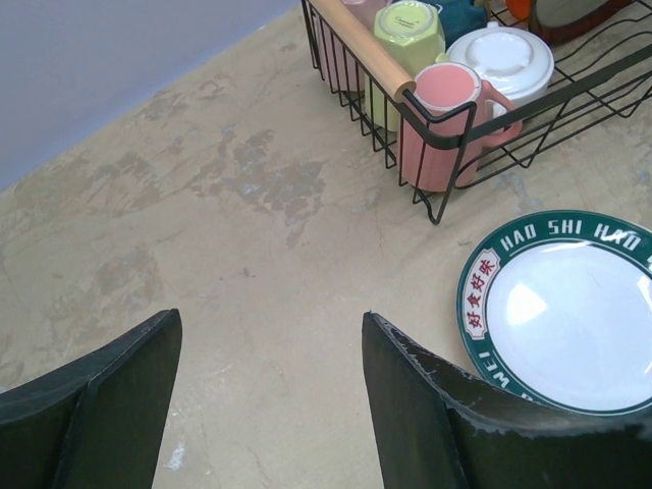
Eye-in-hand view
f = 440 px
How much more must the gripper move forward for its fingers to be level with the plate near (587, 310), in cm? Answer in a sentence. Measured along the approach axis, the fingertips are short of the plate near (587, 310) by 13.3 cm.
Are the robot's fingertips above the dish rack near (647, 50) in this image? No.
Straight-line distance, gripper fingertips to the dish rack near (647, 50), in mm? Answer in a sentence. The straight-line distance between the gripper tips and the dish rack near (647, 50) is 370 mm.
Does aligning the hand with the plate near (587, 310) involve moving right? Yes.
